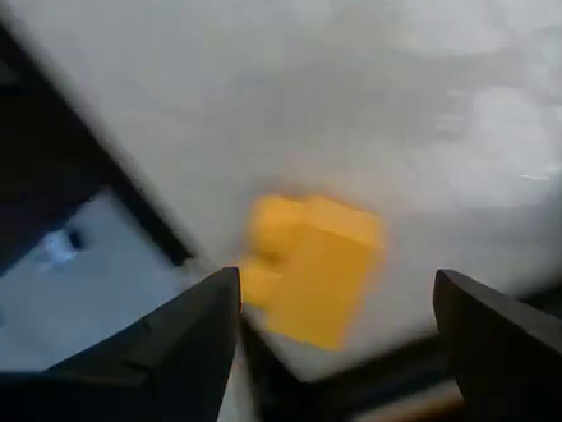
<question>is the point at 211,140 further away than 46 cm from cam
(Y/N)</question>
<answer>N.</answer>
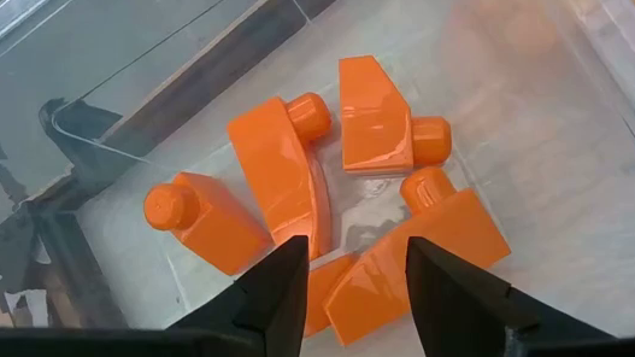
<question>is the point at 139,167 further away than 20 cm from cam
(Y/N)</question>
<answer>Y.</answer>
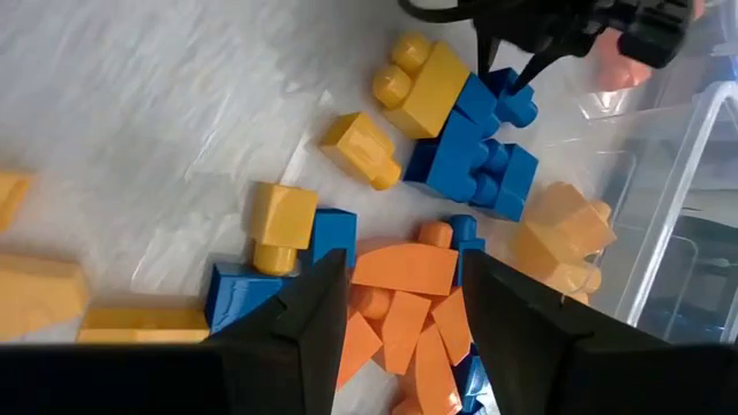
<question>is the point at 677,318 further away than 80 cm from cam
(Y/N)</question>
<answer>N.</answer>
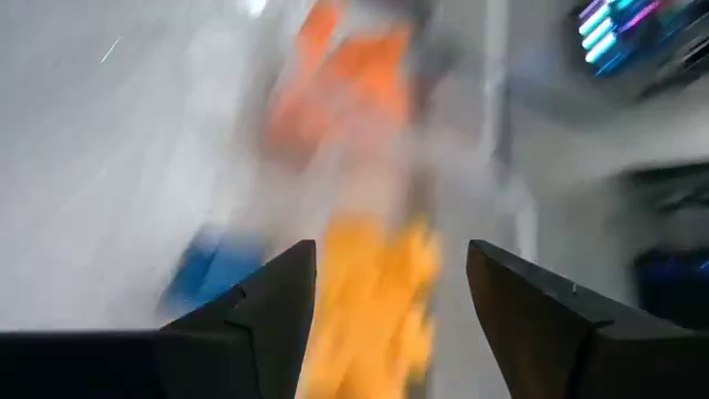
<question>is the point at 327,269 further away than 50 cm from cam
(Y/N)</question>
<answer>N.</answer>
